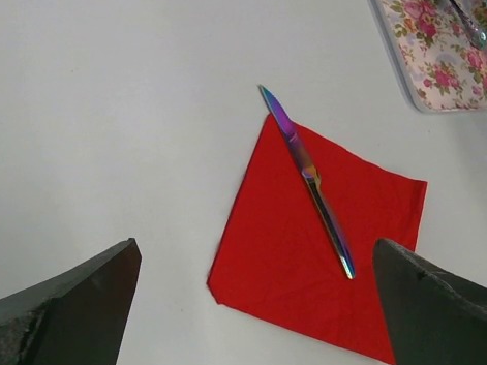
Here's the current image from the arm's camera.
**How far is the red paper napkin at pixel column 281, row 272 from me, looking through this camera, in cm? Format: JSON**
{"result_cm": 37.1}

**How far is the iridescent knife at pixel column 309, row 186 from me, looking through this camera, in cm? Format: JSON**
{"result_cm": 40.7}

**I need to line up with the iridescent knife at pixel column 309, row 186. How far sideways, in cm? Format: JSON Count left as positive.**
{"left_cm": -5.3}

